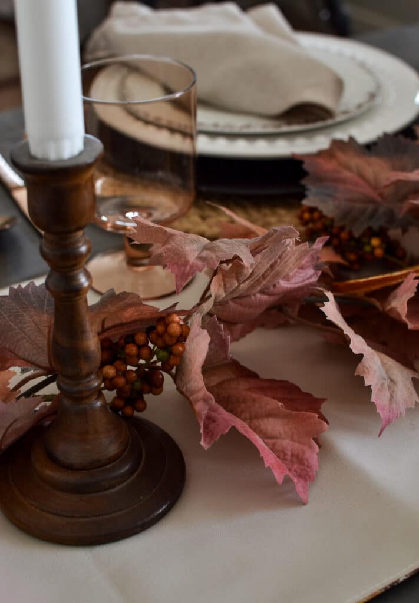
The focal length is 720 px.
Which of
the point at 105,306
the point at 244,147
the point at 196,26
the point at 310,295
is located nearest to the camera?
the point at 105,306

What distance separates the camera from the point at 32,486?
39 cm

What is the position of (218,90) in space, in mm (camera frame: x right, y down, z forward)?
(10, -233, 801)

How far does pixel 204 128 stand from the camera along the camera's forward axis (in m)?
0.74

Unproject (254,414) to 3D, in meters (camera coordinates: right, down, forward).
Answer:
(0.02, 0.06, 0.40)

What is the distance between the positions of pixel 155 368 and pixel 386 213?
24cm

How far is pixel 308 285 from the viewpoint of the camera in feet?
1.53

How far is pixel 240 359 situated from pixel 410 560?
191 millimetres

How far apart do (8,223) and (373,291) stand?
337mm

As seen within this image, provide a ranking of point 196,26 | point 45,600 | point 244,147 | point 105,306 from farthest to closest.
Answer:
point 196,26, point 244,147, point 105,306, point 45,600

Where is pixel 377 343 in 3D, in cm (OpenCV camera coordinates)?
(11, 3, 49)

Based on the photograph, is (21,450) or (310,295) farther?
(310,295)

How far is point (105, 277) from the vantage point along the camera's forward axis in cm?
61

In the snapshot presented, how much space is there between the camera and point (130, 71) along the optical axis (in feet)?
2.22

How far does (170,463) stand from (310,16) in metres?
1.90

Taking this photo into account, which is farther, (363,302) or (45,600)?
(363,302)

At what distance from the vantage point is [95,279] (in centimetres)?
60

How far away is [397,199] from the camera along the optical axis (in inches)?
21.7

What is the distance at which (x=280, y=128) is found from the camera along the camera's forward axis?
73 centimetres

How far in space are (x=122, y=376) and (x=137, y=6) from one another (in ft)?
2.57

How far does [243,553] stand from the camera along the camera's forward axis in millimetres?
372

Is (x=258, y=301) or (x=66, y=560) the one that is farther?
(x=258, y=301)

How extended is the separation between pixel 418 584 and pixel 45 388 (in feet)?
0.84
